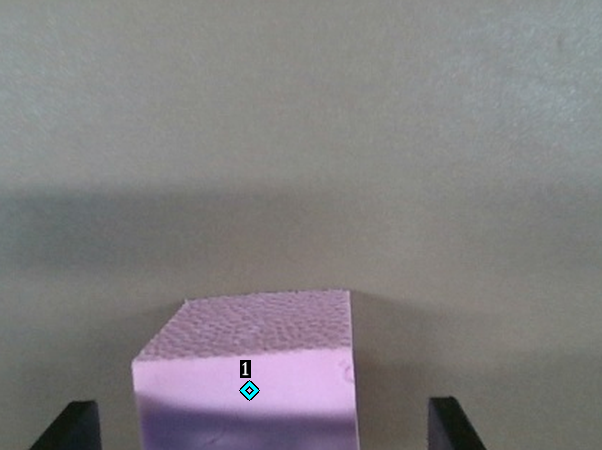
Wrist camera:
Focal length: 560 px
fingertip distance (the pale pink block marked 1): 3.0 cm
